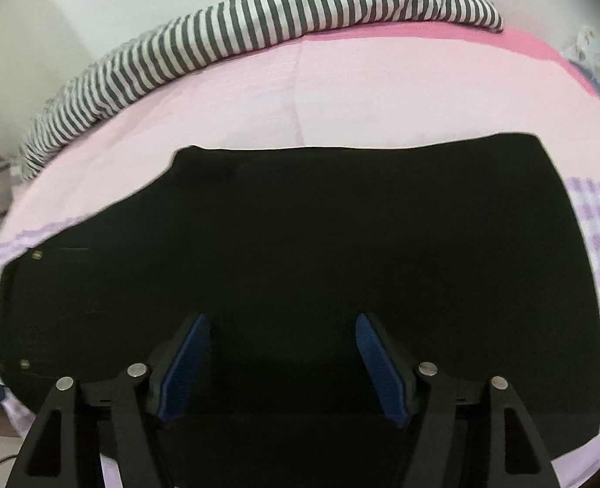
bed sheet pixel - 369,94
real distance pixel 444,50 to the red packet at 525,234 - Not in the image.
